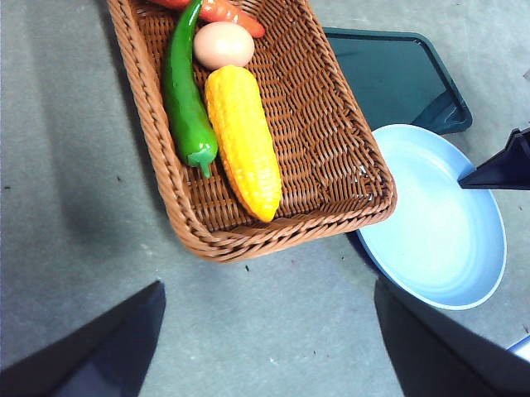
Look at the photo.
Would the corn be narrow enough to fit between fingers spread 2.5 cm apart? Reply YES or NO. NO.
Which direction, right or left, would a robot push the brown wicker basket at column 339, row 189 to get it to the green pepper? Left.
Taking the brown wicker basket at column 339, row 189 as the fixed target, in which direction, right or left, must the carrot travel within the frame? Right.
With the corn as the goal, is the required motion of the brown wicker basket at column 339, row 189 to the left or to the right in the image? Left.
